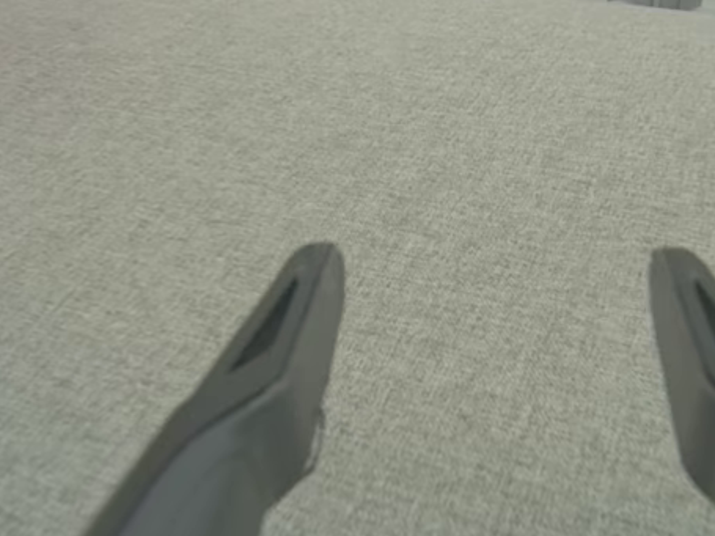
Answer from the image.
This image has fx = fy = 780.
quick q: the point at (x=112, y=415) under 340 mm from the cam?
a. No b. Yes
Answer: b
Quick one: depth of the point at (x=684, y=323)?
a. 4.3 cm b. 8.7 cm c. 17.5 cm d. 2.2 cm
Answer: b
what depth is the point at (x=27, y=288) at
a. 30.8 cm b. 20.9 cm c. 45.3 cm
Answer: b
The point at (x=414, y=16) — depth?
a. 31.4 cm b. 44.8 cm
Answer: a
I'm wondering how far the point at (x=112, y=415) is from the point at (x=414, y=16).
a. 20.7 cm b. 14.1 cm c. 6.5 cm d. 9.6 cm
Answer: a
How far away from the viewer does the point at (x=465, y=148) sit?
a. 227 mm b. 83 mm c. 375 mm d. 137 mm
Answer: a
